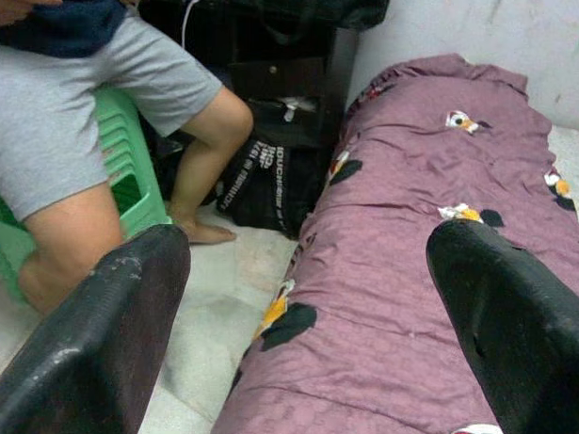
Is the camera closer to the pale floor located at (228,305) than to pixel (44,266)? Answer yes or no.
no
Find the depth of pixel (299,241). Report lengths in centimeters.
75.5
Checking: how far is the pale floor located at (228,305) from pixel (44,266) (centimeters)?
51.5
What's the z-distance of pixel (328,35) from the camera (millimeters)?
991
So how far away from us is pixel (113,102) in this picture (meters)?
0.784
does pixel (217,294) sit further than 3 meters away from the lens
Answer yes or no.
no
